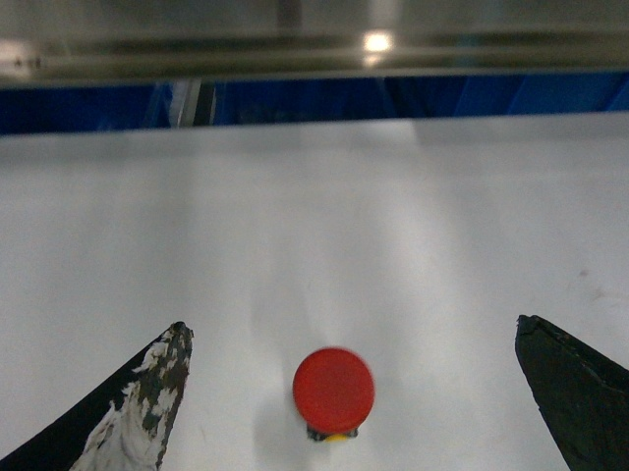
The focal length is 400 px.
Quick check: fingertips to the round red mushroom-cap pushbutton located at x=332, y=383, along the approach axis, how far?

4.8 centimeters

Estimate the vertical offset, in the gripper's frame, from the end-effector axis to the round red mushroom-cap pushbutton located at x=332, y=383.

Down: 7.5 centimeters

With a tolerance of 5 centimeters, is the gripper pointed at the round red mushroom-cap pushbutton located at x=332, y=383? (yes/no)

No

